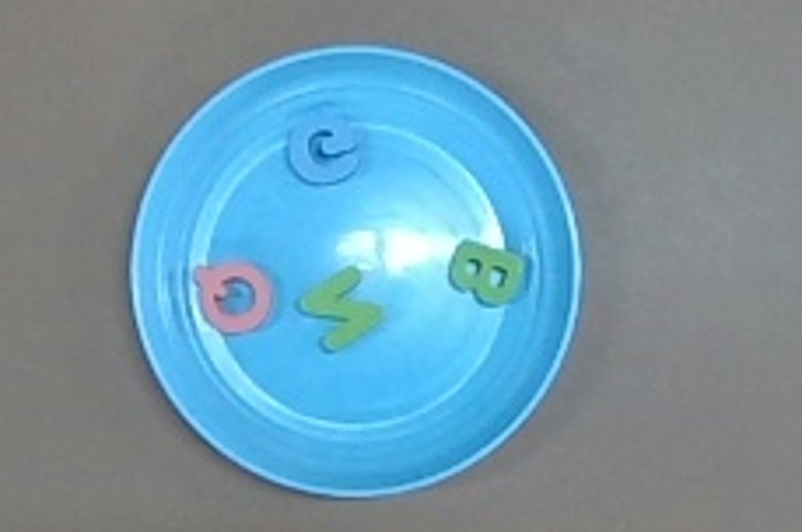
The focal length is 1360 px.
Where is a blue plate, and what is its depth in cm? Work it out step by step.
Location: (358, 232)
Edges: (131, 271), (579, 271)
Apparent span = 579 − 131 = 448 px
Real span ≈ 20.0 cm
Depth = focal length × real span / apparent span = 1360 × 20.0 / 448 = 60.7 cm
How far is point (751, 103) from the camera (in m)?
0.621
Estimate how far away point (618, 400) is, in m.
0.626
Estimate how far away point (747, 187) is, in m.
0.622
